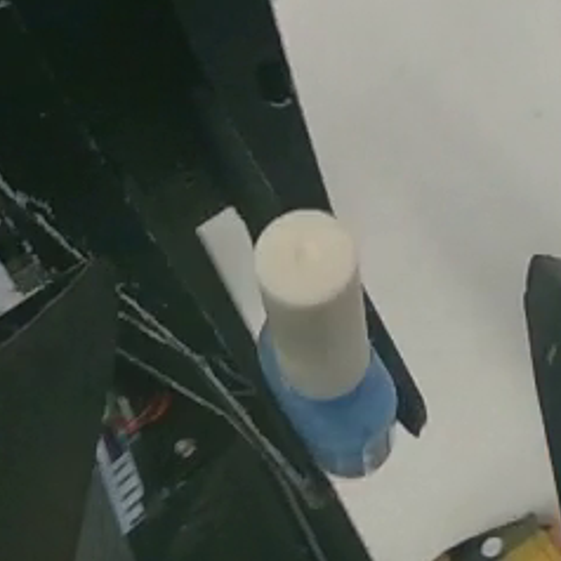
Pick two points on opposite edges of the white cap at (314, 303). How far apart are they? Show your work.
Physical size ≈ 1.5 cm
Edge pixels: (267, 313), (362, 295)
Size in the image = sqrt((362 - 267)^2 + (313 - 295)^2) = 97 px
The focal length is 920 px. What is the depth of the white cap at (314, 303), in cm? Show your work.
Distance from the camera = focal length * physical size / size in the image = 920 * 1.5 / 97 = 14.2 cm
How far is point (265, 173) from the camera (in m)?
0.190
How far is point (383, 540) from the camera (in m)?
0.589
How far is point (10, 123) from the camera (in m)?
0.166
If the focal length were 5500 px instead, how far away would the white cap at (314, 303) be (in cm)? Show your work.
Distance from the camera = focal length * physical size / size in the image = 5500 * 1.5 / 97 = 85.1 cm
